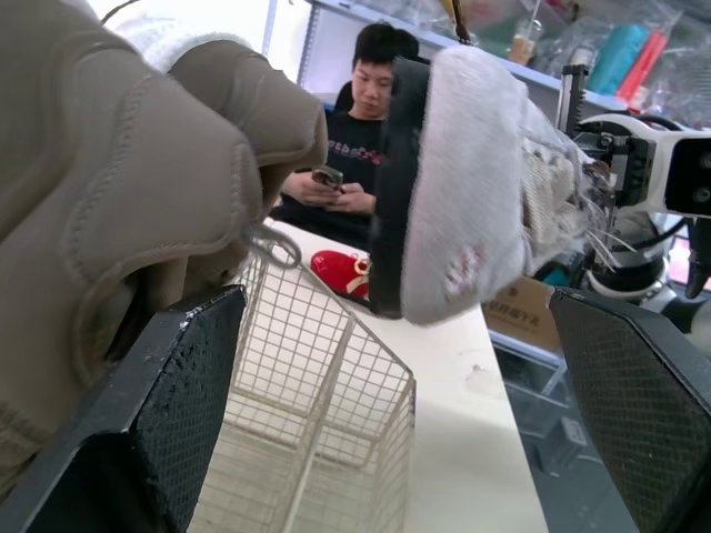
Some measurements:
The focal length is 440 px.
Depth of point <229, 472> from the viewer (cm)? 34.0 cm
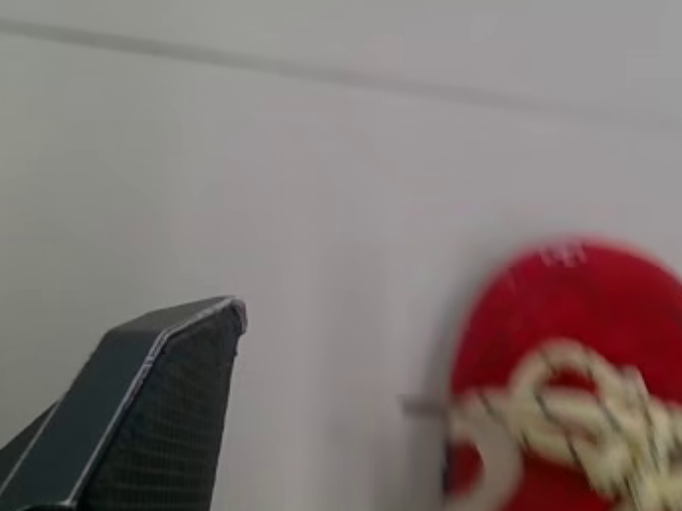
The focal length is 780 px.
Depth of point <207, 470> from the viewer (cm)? 8.9 cm
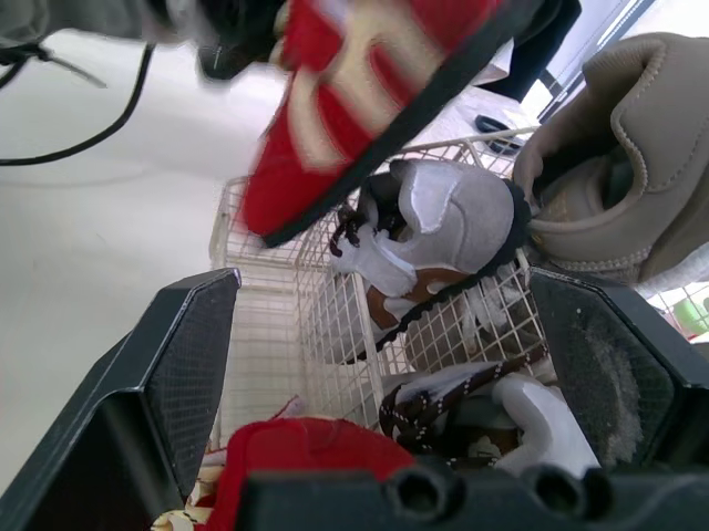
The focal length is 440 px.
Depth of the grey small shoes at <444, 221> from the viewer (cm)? 19.2 cm
